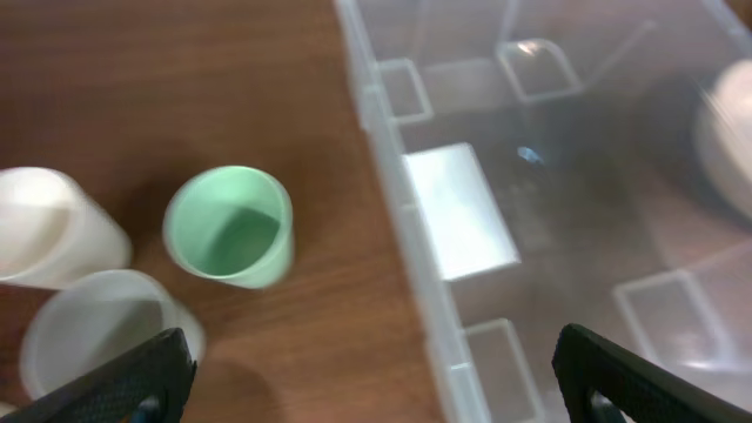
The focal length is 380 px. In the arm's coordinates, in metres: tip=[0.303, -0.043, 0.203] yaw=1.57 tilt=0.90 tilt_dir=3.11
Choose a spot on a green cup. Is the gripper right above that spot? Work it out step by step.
Green cup: pixel (228, 219)
Where the gripper would land: (364, 377)
Offset right in the picture ≈ -0.112 m
Offset up in the picture ≈ 0.115 m
Picture right, in the arm's axes = (cos(yaw), sin(yaw)) = (cos(1.57), sin(1.57)) = (0.001, 1.000)
Picture up, in the arm's axes = (-sin(yaw), cos(yaw)) = (-1.000, 0.001)
Move = offset right × picture right + offset up × picture up = -0.112 × (0.001, 1.000) + 0.115 × (-1.000, 0.001) = (-0.115, -0.112) m
New position = tip + move = (0.303, -0.043) + (-0.115, -0.112) = (0.188, -0.155) m
Distance to move = √((-0.115)² + (-0.112)²) = 0.161 m
Lined up (within 0.02 m)? 0.161 ≥ 0.02, so no
